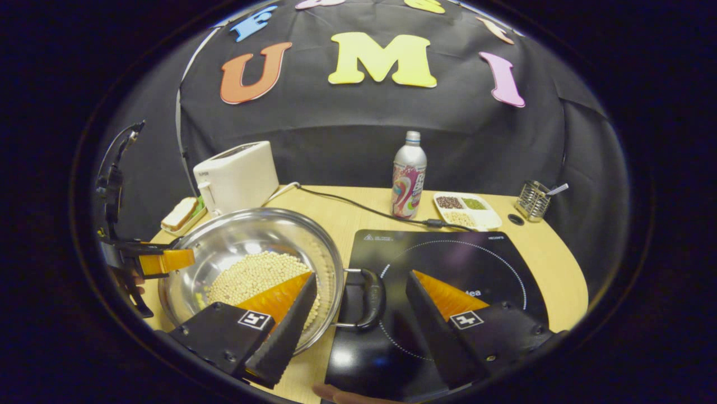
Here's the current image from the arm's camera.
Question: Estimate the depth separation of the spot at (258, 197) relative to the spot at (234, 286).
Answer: Roughly 20.9 cm.

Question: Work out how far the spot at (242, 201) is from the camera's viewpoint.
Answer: Roughly 33.7 cm.

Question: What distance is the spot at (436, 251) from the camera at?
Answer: Roughly 23.6 cm.

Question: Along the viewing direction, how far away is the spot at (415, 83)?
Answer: Roughly 42.1 cm.

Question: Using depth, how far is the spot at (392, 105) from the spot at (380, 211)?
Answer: Roughly 38.0 cm.

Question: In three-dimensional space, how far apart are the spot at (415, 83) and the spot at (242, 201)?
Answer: Roughly 61.6 cm.

